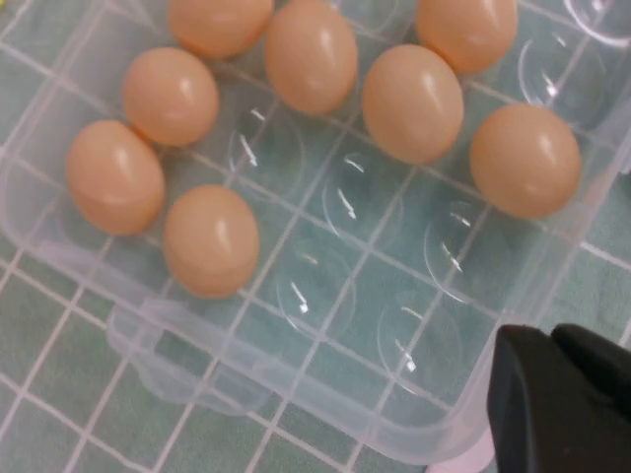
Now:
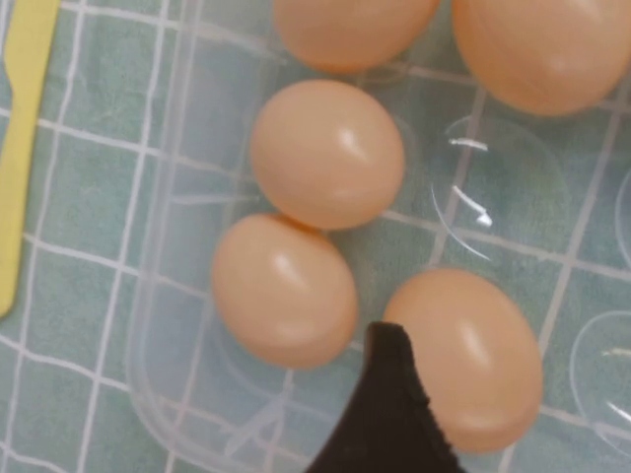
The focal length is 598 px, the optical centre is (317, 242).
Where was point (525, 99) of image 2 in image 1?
[285, 92]
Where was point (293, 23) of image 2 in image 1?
[173, 12]
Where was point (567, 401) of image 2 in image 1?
[274, 299]
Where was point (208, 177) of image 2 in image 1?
[91, 104]
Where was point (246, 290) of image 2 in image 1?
[91, 161]
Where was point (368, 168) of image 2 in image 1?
[191, 108]
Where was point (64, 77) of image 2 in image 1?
[15, 11]
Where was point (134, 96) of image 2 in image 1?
[59, 37]
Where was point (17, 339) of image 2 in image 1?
out of view
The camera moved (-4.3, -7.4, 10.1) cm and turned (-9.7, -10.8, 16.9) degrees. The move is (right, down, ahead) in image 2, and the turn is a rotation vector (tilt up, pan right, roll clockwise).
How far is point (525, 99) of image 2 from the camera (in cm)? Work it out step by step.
Same point in image 1: (285, 92)
Lens distortion: small
Without the rotation = (285, 92) rotated by (9.7, 10.8, -16.9) degrees = (338, -20)
Shift in x = 338 - 525 = -187 px
Pixels from centre = 338 - 317 = 21 px
Depth = (focal length * move right - pixels from centre * move ahead) / shift = (598 * (-4.3) - 21 * 10.1) / (-187) = (-2571.4 - 212.1) / (-187) = -2783.5 / (-187) = 14.9 cm
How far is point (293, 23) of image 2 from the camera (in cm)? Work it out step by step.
Same point in image 1: (173, 12)
Lens distortion: small
Without the rotation = (173, 12) rotated by (9.7, 10.8, -16.9) degrees = (203, -61)
Shift in x = 203 - 293 = -90 px
Pixels from centre = 203 - 317 = -114 px
Depth = (focal length * move right - pixels from centre * move ahead) / shift = (598 * (-4.3) - (-114) * 10.1) / (-90) = (-2571.4 - (-1151.4)) / (-90) = -1420 / (-90) = 15.8 cm
